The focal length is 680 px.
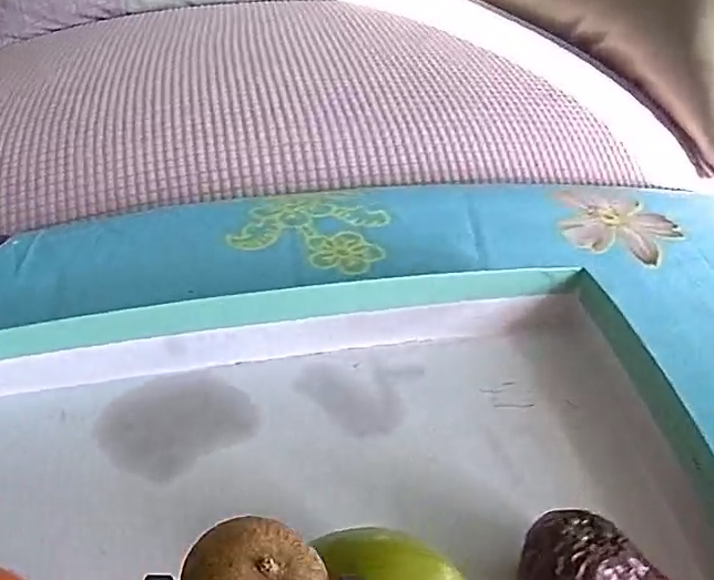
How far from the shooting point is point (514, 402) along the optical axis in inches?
10.14

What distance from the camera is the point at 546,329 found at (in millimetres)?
289

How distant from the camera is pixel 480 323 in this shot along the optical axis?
284mm

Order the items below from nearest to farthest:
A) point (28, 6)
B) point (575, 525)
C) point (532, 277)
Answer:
point (575, 525) < point (532, 277) < point (28, 6)

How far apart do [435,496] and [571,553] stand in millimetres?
59

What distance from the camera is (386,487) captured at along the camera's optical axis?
222mm

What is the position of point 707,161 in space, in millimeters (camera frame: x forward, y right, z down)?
(483, 278, -112)

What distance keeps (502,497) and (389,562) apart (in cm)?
7.2

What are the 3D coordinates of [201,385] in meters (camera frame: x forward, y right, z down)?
(0.254, -0.060, 0.036)

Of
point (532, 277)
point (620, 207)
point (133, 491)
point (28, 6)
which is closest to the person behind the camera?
point (133, 491)

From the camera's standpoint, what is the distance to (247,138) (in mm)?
426

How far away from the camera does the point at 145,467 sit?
0.222 meters

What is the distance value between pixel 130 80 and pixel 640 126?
0.393 m

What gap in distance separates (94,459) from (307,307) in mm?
99

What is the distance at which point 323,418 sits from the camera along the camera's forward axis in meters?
0.245

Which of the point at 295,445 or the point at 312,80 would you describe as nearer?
the point at 295,445

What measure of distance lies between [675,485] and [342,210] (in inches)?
8.43

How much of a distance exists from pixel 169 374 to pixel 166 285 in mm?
58

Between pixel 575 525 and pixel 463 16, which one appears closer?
pixel 575 525

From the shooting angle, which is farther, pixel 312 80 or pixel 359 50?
pixel 359 50

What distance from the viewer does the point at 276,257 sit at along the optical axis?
321 millimetres

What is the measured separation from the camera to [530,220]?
0.361 metres

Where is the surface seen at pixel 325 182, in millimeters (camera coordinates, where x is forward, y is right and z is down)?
(409, -18, -65)
